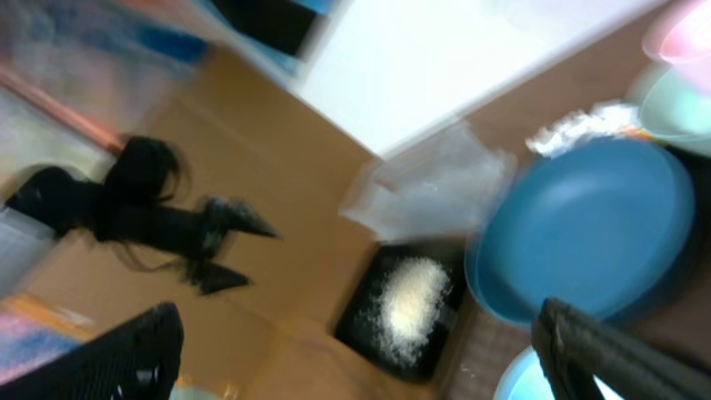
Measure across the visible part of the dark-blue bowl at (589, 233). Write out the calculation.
Real size ≈ 19.0 cm
Edges: (481, 236), (692, 226)
Size in pixels = √((692 − 481)² + (236 − 226)²) = 211 px
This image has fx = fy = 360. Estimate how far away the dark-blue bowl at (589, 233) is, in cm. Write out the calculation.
Depth = focal length × real size / size in pixels = 360 × 19.0 / 211 = 32.4 cm
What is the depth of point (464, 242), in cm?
50.4
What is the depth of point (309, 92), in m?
1.091
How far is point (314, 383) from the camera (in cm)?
64.5
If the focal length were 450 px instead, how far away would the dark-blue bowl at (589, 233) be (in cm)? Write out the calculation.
Depth = focal length × real size / size in pixels = 450 × 19.0 / 211 = 40.5 cm
